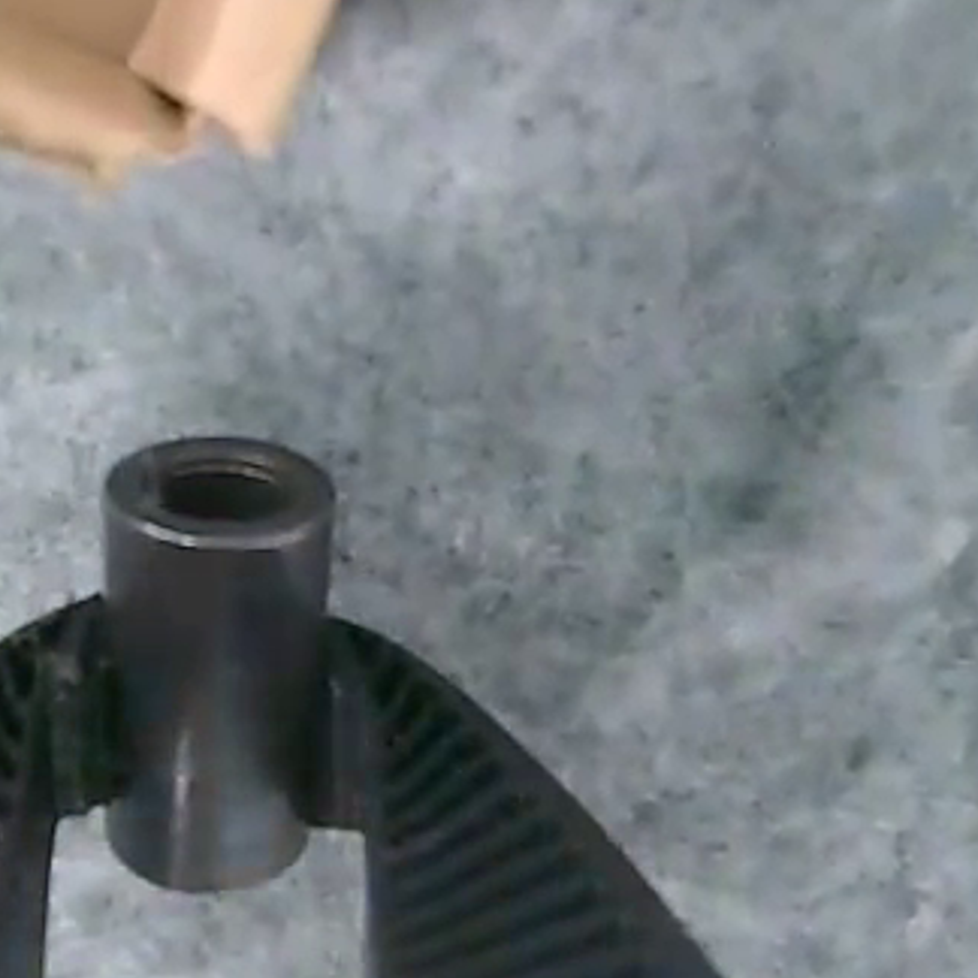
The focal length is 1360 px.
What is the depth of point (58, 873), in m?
0.13
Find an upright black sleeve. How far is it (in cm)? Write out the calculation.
Position in the image: (218, 611)
Endpoints: (217, 436), (217, 888)
Apparent size = 888 - 436 = 452 px
Physical size: about 3.8 cm
Distance = focal length * physical size / apparent size = 1360 * 3.8 / 452 = 11.4 cm
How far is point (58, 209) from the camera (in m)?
0.12
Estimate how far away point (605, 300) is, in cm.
12.3
